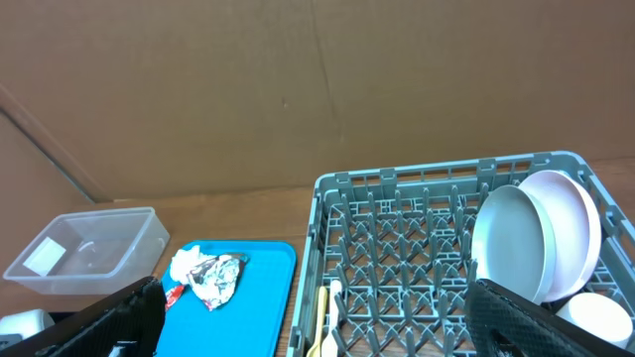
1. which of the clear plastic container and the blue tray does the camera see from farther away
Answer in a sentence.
The clear plastic container, it's more distant.
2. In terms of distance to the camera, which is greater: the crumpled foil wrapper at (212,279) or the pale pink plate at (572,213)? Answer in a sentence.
The crumpled foil wrapper sits farther back.
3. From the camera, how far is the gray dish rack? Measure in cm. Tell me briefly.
Roughly 63.3 centimetres from the viewpoint.
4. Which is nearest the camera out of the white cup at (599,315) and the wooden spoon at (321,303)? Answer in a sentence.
Pretty sure it's the white cup.
